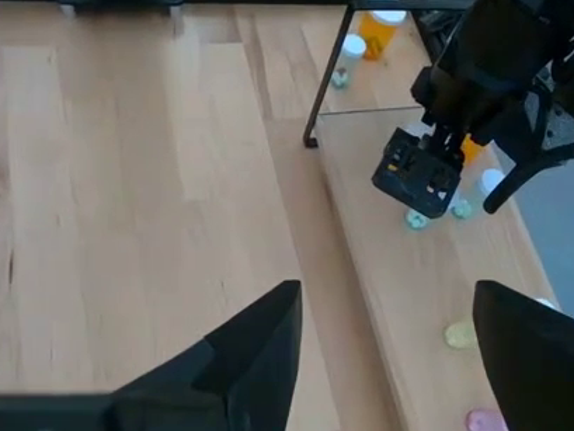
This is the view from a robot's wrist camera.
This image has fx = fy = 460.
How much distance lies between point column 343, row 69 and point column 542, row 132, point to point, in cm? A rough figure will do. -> Around 29 centimeters
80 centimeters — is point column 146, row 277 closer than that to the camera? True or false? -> True
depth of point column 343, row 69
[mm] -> Around 531 millimeters
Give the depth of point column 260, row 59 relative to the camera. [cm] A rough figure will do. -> Around 53 centimeters
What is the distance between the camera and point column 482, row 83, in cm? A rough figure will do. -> Around 27 centimeters
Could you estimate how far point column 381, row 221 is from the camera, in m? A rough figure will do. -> Around 0.43 meters
